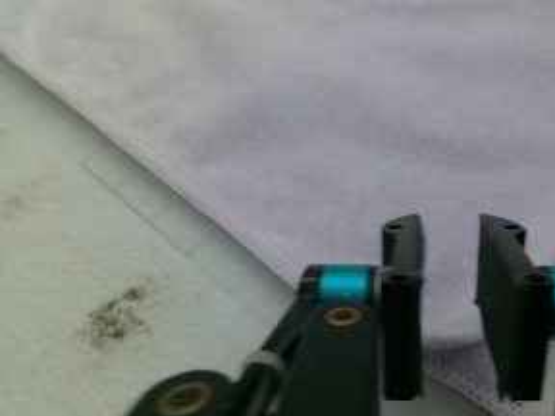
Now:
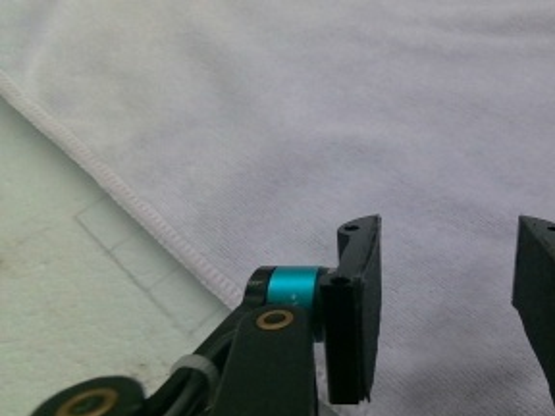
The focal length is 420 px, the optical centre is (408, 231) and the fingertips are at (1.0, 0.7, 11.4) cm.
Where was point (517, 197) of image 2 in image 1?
[473, 128]
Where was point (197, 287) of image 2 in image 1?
[193, 216]
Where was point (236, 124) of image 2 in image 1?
[219, 74]
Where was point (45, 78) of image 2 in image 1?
[42, 40]
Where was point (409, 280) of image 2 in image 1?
[376, 202]
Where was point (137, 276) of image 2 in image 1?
[140, 209]
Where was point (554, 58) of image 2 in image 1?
[513, 10]
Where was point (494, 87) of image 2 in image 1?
[457, 37]
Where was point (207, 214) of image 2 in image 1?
[198, 154]
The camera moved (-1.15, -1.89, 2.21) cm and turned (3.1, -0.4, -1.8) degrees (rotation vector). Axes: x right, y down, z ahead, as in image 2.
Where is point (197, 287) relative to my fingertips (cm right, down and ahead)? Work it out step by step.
Match in image 1: (193, 216)
Lens distortion: small
With the camera's turn undone = (193, 216) rotated by (-3.1, 0.4, 1.8) degrees = (197, 232)
Shift in y = 232 - 287 = -55 px
Pixels from centre = 232 - 231 = 1 px
Depth = (focal length * move down - pixels from centre * move ahead) / shift = (420 * (-1.89) - 1 * 2.21) / (-55) = (-793.8 - 2.21) / (-55) = -796.01 / (-55) = 14.5 cm
Right of the camera = (x - centre x) * depth / focal length = (197 - 408) * 14.5 / 420 = -7.3 cm
Down from the camera = (y - centre y) * depth / focal length = (287 - 231) * 14.5 / 420 = 1.9 cm
Offset = (right, down, depth) - fingertips = (-7.3, 1.9, 14.5) - (1.0, 0.7, 11.4) = (-8.3, 1.2, 3.1) cm
Would closing now pinch that exact spot? no
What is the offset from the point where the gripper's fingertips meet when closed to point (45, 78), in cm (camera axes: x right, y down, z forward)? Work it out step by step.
Match in image 1: (42, 40)
Lens distortion: small
With the camera's turn undone = (42, 40) rotated by (-3.1, 0.4, 1.8) degrees = (61, 57)
Shift in y = 57 - 78 = -21 px
Pixels from centre = 57 - 231 = -174 px
Depth = (focal length * move down - pixels from centre * move ahead) / shift = (420 * (-1.89) - (-174) * 2.21) / (-21) = (-793.8 - (-384.54)) / (-21) = -409.26 / (-21) = 19.5 cm
Right of the camera: about -17.1 cm
Down from the camera: about -7.2 cm
Offset = (right, down, depth) - fingertips = (-17.1, -7.2, 19.5) - (1.0, 0.7, 11.4) = (-18.1, -7.9, 8.1) cm
Would closing now pinch that exact spot? no
